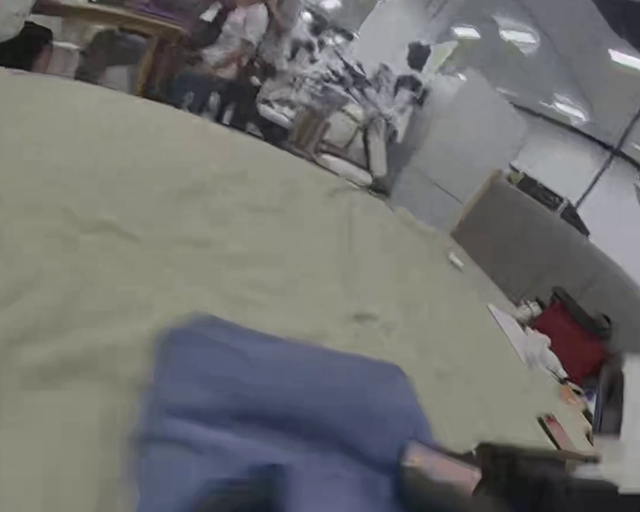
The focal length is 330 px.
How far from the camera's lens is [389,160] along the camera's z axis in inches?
141.53

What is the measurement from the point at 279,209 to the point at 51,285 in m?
0.406

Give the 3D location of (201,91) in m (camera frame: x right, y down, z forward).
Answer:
(-0.765, -1.101, 1.968)

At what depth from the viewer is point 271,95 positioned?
356.4cm

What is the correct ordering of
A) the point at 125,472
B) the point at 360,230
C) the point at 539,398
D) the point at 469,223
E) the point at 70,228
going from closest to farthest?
1. the point at 125,472
2. the point at 70,228
3. the point at 539,398
4. the point at 360,230
5. the point at 469,223

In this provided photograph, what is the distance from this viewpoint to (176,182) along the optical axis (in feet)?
1.539

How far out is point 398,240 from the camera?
0.830m

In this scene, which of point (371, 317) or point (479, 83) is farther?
point (479, 83)

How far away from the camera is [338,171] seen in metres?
2.606

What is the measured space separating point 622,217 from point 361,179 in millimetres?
5048

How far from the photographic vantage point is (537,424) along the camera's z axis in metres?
0.419

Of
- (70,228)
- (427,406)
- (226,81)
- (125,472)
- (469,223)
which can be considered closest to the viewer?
(125,472)

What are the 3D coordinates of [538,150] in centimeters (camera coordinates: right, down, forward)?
(491.2, -270.7, 649.1)

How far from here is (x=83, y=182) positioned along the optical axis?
0.350 meters

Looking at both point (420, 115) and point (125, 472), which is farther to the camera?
point (420, 115)

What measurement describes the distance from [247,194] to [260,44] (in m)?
2.123

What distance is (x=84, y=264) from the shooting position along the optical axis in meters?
0.245

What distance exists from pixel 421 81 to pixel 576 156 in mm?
5710

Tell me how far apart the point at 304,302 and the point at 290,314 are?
35mm

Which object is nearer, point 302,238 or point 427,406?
point 427,406

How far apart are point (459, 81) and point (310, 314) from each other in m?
3.453

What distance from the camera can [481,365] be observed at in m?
0.483

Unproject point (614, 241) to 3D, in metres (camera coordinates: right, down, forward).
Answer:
(4.911, -0.557, 4.187)
